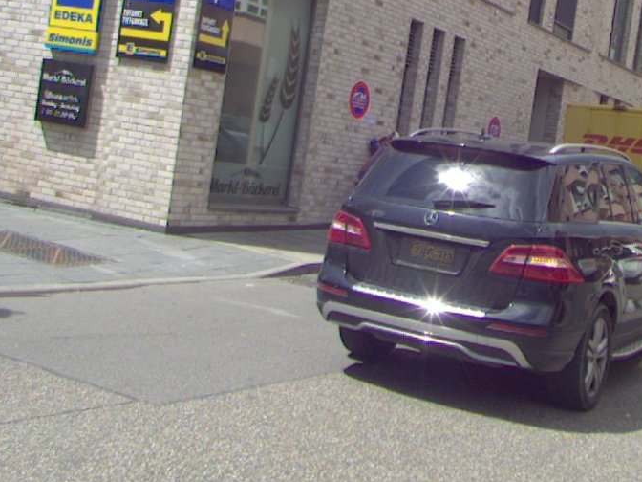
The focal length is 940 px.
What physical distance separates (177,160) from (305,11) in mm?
3294

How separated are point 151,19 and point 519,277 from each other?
767 centimetres

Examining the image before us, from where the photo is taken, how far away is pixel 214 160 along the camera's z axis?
1236 cm

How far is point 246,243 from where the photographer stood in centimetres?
1211

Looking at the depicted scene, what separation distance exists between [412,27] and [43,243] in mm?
7749

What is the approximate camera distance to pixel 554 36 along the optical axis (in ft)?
66.8

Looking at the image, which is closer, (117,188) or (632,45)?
(117,188)

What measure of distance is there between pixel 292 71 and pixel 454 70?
470 cm

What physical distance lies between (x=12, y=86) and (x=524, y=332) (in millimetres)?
9561

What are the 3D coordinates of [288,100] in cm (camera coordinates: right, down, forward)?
(-44, -197, 1374)

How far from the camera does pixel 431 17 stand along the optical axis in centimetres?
1604

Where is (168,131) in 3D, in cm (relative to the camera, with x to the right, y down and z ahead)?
(-188, -133, 1192)

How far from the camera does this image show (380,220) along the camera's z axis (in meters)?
6.12

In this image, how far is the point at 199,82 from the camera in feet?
39.1

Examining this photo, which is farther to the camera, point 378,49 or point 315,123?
point 378,49

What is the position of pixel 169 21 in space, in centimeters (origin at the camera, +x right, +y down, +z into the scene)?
(-187, -263, 1182)

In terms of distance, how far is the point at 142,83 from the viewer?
476 inches

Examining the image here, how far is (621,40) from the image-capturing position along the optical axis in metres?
24.8

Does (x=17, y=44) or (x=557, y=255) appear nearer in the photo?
(x=557, y=255)

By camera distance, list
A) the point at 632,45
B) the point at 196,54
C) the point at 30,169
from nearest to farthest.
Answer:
the point at 196,54 → the point at 30,169 → the point at 632,45

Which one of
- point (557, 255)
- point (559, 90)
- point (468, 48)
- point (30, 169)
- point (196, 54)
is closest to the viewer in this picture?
point (557, 255)

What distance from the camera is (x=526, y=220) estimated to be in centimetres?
570

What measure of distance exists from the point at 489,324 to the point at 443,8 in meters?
11.6
